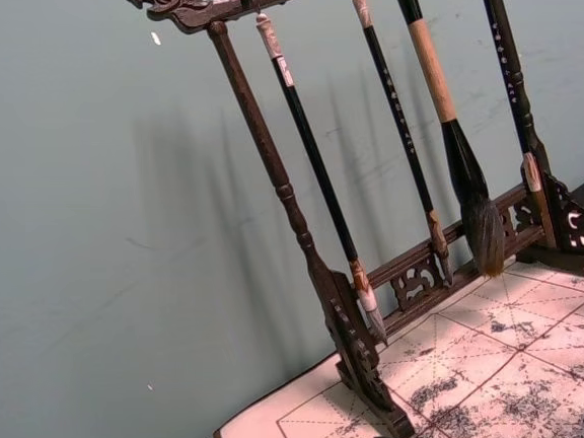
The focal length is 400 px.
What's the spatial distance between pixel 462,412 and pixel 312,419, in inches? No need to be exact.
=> ~4 inches.
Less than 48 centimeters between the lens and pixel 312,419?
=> Yes.
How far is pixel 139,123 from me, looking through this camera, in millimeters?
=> ~333 millimeters.
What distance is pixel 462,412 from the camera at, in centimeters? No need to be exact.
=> ~25 centimeters.
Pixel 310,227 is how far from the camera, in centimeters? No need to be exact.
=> ~40 centimeters.
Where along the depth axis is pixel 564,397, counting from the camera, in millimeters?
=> ~236 millimeters.
